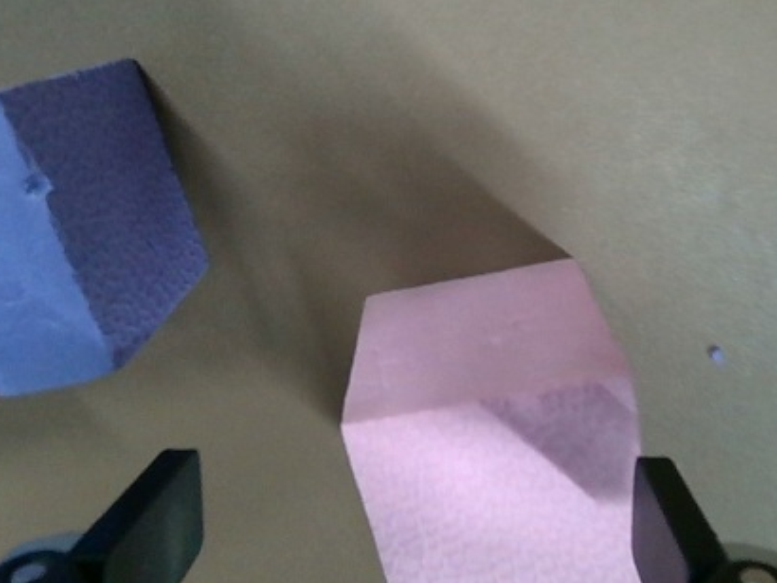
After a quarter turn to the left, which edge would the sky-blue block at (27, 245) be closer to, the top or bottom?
bottom
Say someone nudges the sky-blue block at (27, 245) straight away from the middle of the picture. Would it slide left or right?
left
